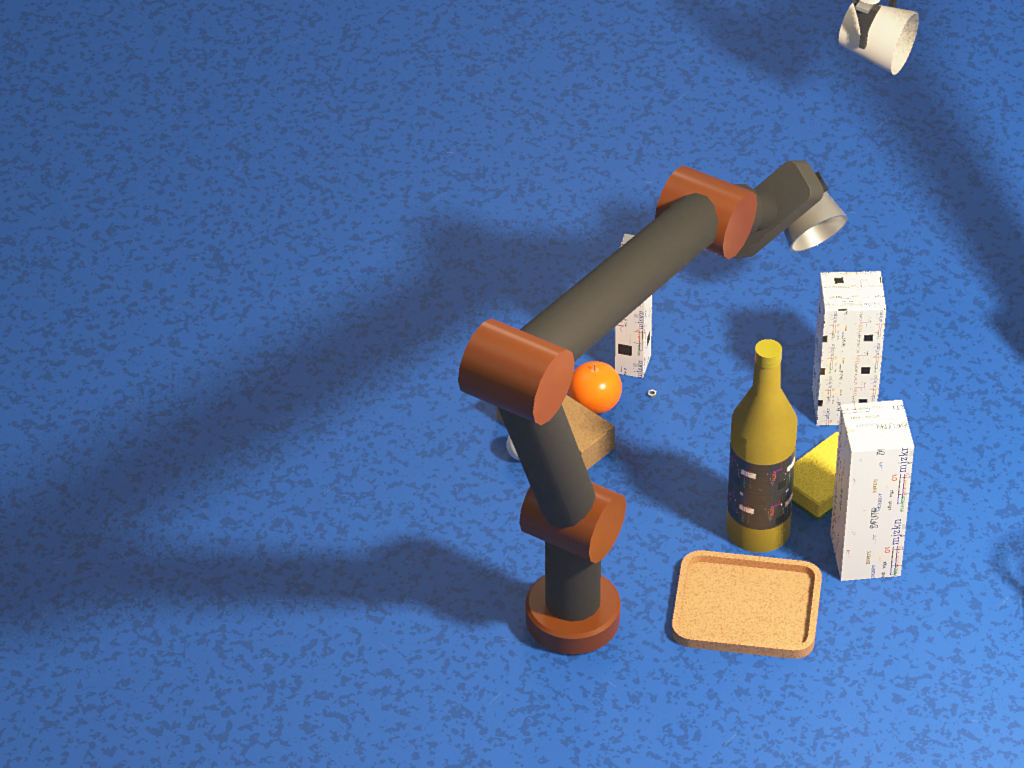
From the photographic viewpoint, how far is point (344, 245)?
4.39 meters

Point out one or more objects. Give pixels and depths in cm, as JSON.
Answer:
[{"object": "box", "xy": [871, 489], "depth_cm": 386.0}, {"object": "bottle", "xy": [762, 459], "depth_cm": 388.9}]

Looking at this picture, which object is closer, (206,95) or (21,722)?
(21,722)

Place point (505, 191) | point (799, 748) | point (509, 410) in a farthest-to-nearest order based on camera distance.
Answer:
point (505, 191)
point (799, 748)
point (509, 410)

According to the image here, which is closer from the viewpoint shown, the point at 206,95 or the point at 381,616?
the point at 381,616

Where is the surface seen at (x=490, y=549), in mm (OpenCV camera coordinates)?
(-25, 196, 4010)

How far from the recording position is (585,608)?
3872 mm

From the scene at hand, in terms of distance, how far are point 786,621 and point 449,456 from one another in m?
0.48

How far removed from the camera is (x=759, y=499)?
3.94m

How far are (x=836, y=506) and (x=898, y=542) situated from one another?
8.5 cm

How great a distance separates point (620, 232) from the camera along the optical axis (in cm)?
440.1

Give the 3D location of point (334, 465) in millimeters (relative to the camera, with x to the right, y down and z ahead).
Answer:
(-216, 99, 4111)

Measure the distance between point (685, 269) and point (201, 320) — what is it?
624mm

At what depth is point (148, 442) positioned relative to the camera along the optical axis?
414.3 centimetres

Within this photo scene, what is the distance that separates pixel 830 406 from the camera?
162.40 inches

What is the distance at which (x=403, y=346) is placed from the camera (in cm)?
425.6

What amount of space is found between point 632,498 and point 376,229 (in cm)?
58.1

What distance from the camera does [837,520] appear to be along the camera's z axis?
395.7 centimetres
